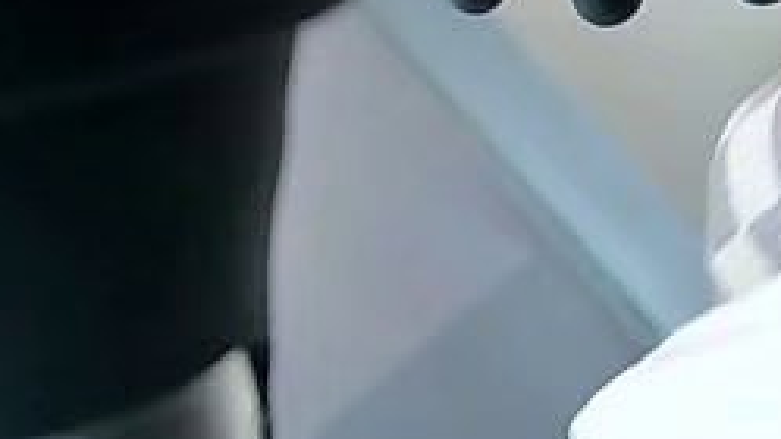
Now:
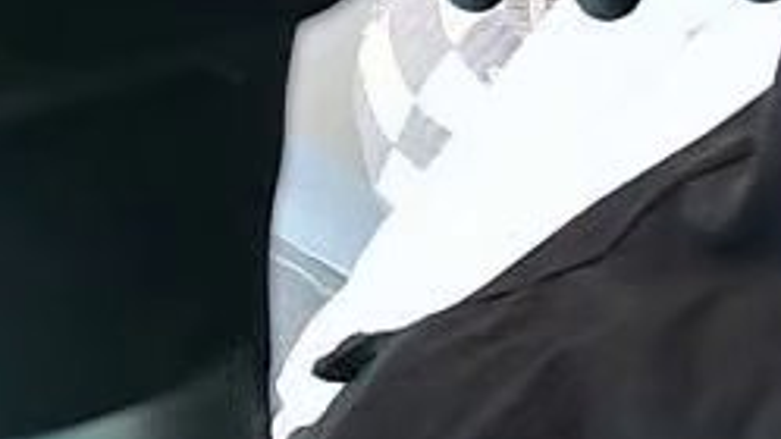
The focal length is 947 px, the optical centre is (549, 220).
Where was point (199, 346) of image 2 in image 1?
on the gripper
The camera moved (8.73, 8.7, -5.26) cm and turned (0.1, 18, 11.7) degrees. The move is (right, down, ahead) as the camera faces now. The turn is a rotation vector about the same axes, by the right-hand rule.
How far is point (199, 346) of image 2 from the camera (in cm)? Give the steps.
In image 1: it moves with the camera, so can't triangulate
Estimated depth ≈ 6.4 cm
